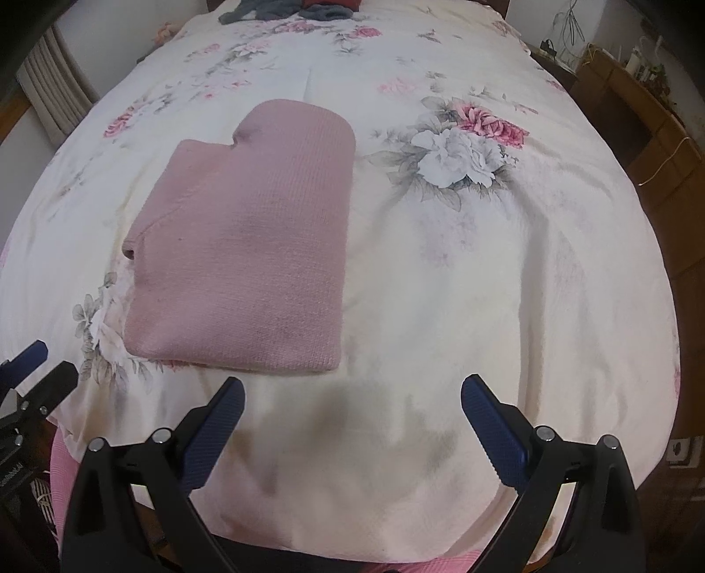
[request] Between the spot at column 525, row 399 and the white floral bedspread located at column 484, row 273, what's the distance? [centimeters] Digits only.
[reply] 12.7
[request] The spot at column 444, row 388 and the white floral bedspread located at column 484, row 273: which one is nearer to the camera?
[reply] spot at column 444, row 388
[request] Seen from the camera, which is farther off, the spot at column 326, row 76 or the spot at column 448, row 319?
[reply] spot at column 326, row 76
[request] What distance separates the spot at column 448, row 319 from the spot at column 444, row 388? [centimeters] Digits only.
[reply] 5.9
[request] Between the spot at column 525, row 399 and the spot at column 163, row 132, how much farther out is the latter? [centimeters] Digits only.
[reply] 14.6
[request] Judging from the image, how far is the spot at column 530, row 316 from the spot at column 163, row 132? [centimeters] Digits only.
[reply] 63.9
